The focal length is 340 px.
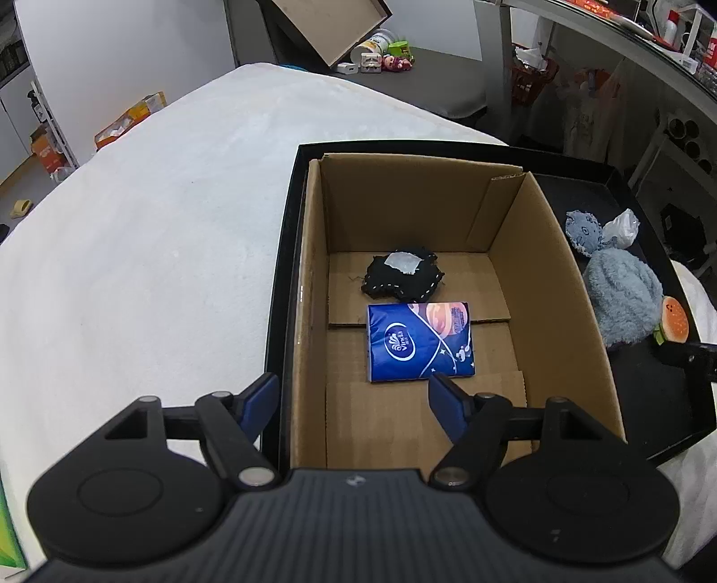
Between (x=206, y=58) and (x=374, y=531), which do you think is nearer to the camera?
(x=374, y=531)

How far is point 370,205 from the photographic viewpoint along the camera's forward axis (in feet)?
0.773

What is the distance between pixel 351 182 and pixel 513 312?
0.155m

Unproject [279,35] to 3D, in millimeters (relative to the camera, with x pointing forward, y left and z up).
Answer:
(535, 160, 563)

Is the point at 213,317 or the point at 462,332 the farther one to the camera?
the point at 213,317

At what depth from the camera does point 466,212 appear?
0.239 meters

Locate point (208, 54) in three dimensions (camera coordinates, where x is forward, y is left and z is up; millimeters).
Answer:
(1159, 696, 1161)

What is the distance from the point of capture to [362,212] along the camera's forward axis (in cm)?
24.1

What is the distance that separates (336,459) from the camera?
193 millimetres

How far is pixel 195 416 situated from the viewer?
0.278 feet

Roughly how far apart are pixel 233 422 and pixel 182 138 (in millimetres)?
501

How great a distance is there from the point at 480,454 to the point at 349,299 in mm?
192

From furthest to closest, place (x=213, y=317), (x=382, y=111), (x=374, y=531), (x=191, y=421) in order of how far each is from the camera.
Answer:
(x=382, y=111) > (x=213, y=317) > (x=191, y=421) > (x=374, y=531)

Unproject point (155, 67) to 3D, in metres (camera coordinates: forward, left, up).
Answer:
(0.996, 0.869, 1.013)

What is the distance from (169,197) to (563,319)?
412 mm

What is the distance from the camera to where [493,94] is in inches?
19.39

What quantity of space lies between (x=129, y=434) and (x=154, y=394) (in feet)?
0.586

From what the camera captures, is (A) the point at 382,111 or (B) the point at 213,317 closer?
(B) the point at 213,317

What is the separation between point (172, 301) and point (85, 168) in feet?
1.409

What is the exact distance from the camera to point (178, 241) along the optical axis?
305 millimetres

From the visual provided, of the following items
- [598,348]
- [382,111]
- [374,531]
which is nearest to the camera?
[374,531]

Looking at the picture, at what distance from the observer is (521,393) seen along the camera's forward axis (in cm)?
21.1

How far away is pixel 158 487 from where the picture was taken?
0.049 m
